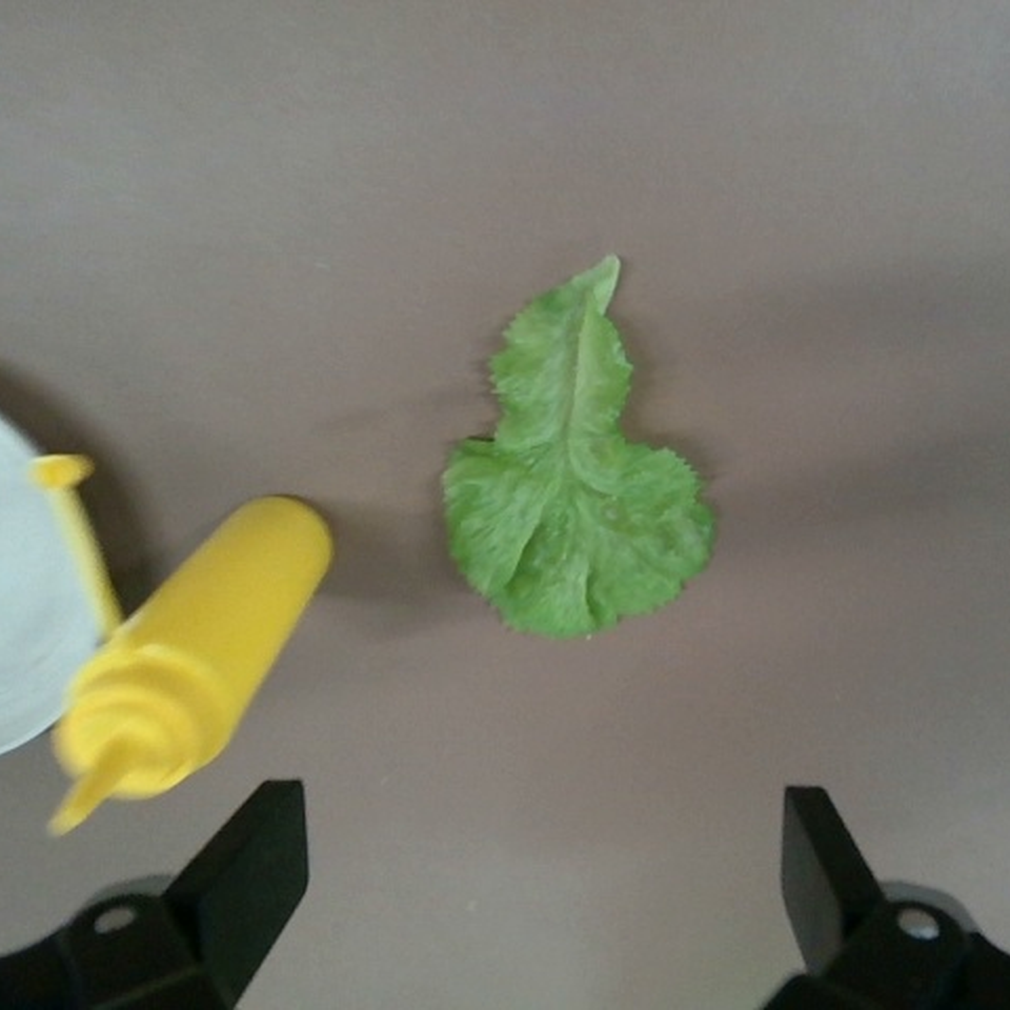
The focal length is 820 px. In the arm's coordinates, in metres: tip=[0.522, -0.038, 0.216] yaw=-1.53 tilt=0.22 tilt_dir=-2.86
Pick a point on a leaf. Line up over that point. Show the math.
Leaf: pixel (583, 527)
Going straight down, the gripper lands at: (550, 501)
Error right in the image ≈ 0.014 m
Error up in the image ≈ -0.013 m
Image right, in the arm's axes = (cos(yaw), sin(yaw)) = (cos(-1.53), sin(-1.53)) = (0.041, -0.999)
Image up, in the arm's axes = (-sin(yaw), cos(yaw)) = (0.999, 0.041)
Move = error right · image right + error up · image up = 0.014 · (0.041, -0.999) + (-0.013) · (0.999, 0.041) = (-0.012, -0.015) m
New position = tip + move = (0.522, -0.038) + (-0.012, -0.015) = (0.510, -0.053) m
Length of the move = √((-0.012)² + (-0.015)²) = 0.019 m
Lined up already (within 0.02 m)? 0.019 < 0.02, so yes
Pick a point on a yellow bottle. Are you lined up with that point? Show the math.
Yellow bottle: pixel (158, 703)
Going straight down, the gripper lands at: (550, 501)
Error right in the image ≈ -0.112 m
Error up in the image ≈ -0.015 m
Image right, in the arm's axes = (cos(yaw), sin(yaw)) = (cos(-1.53), sin(-1.53)) = (0.041, -0.999)
Image up, in the arm's axes = (-sin(yaw), cos(yaw)) = (0.999, 0.041)
Move = error right · image right + error up · image up = -0.112 · (0.041, -0.999) + (-0.015) · (0.999, 0.041) = (-0.020, 0.111) m
New position = tip + move = (0.522, -0.038) + (-0.020, 0.111) = (0.502, 0.073) m
Length of the move = √((-0.020)² + 0.111²) = 0.113 m
Lined up (within 0.02 m)? 0.113 ≥ 0.02, so no
